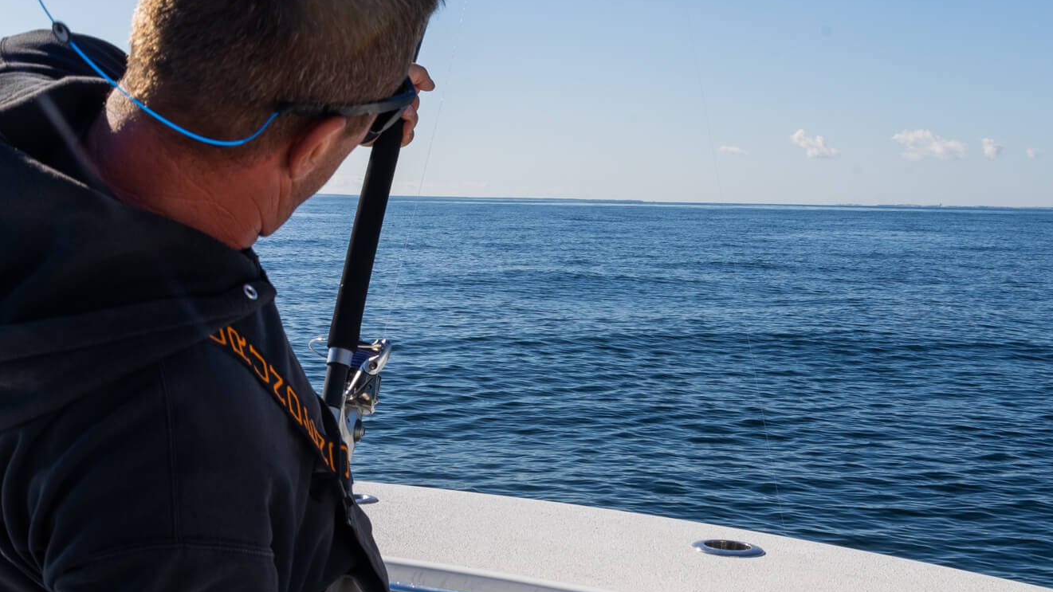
Prompt: Depth-wise, which is further back, the fishing rod at pixel column 387, row 148 or point column 118, row 394?
Response: the fishing rod at pixel column 387, row 148

Prompt: From point column 312, row 24, how far is point column 53, row 441 in meters?
Response: 0.4 m

Prompt: Determine whether the black hooded sweatshirt is located at a distance greater than 2 m from the camera. Answer yes or no.
Response: no

Prompt: Does point column 199, row 85 sit beyond the 0.78 m mark from the camera? Answer yes or no.
Response: yes

Prompt: Estimate the distance from the camera to the sunglasses. Use meters.
Response: 1.3 m

Prompt: Report the depth value at point column 312, row 24. Use meters.
Response: 1.2 m

